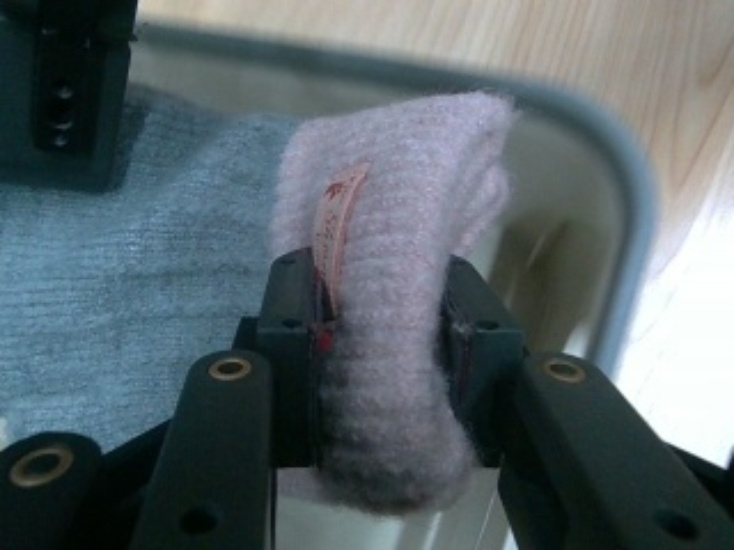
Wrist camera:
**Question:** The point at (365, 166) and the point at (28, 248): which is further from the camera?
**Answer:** point at (28, 248)

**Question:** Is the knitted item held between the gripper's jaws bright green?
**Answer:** No, the knitted item held between the jaws is pale pink.

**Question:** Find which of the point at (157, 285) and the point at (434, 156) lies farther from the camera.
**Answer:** point at (157, 285)

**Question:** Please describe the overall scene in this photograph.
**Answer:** A dark robotic gripper holds a folded, pale pink knitted item that bears a small pink label. Beneath and beside it is a light-coloured bin with a grey-blue rim, in which a blue-grey knitted fabric item can be seen. The bin rests on a surface with a light wood grain.

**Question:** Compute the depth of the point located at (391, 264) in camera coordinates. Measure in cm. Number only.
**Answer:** 9

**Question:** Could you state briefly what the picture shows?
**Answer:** The picture shows a black gripper grasping a pale pink knitted item over a bin that contains a blue-grey knitted item.

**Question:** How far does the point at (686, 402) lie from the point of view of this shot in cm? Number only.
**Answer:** 19

